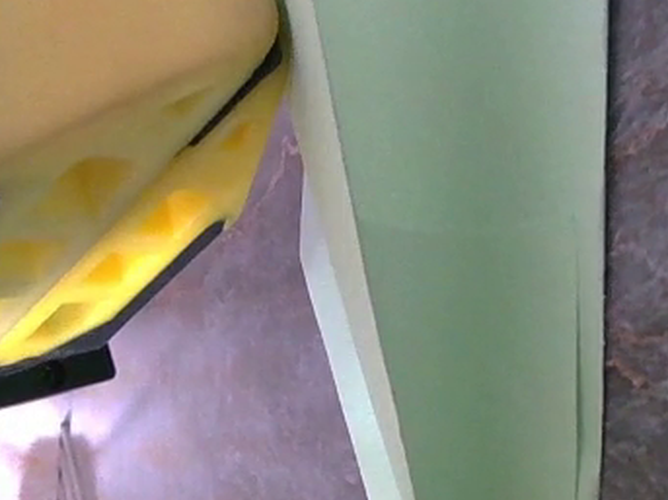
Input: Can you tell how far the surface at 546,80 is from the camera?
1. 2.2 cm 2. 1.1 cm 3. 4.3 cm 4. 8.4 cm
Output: 4.
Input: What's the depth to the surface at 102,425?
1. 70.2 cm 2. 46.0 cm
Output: 2.
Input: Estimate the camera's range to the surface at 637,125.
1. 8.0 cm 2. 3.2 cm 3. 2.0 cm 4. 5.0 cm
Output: 1.
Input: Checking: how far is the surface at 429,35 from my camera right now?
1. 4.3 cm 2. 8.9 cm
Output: 2.
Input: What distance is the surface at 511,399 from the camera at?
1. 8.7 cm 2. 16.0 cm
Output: 1.
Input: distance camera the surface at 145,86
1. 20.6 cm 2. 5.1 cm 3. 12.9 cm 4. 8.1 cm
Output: 4.
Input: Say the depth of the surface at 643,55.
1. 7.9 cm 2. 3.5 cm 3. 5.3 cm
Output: 1.
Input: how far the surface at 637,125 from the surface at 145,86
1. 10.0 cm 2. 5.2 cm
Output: 2.
